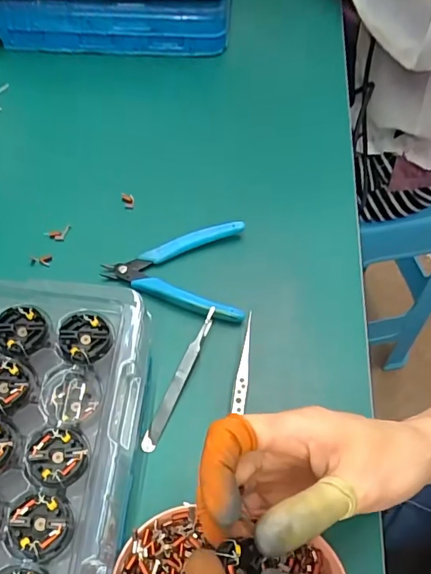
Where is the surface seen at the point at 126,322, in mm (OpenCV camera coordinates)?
(-59, 27, 305)

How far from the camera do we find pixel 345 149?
2.762 feet

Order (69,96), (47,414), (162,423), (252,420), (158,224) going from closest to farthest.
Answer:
1. (252,420)
2. (47,414)
3. (162,423)
4. (69,96)
5. (158,224)

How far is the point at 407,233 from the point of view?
85.4 centimetres

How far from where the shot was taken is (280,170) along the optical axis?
32.30 inches

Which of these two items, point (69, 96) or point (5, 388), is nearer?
point (5, 388)

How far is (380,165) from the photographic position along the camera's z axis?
0.747 m

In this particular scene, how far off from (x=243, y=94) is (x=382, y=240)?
340 mm

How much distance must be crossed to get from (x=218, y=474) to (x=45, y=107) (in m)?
0.586

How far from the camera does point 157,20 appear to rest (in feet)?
1.837

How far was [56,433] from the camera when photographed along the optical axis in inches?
9.64

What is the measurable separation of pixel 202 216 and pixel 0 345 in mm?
587

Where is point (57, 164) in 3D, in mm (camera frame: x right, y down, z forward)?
(-232, -160, 722)

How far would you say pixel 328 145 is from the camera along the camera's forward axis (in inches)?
32.25

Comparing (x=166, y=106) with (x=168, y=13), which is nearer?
(x=168, y=13)

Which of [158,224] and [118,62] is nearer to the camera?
[118,62]

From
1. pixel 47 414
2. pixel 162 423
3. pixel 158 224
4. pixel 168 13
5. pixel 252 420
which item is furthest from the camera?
pixel 158 224

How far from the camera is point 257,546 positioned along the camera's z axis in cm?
18.3

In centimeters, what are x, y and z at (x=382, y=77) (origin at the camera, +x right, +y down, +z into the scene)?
(18.8, -22.5, 65.4)

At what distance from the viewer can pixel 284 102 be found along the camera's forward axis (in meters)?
0.712

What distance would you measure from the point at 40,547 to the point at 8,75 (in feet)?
1.867

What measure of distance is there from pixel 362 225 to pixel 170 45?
397 millimetres

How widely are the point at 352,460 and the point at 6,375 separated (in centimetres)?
19.9
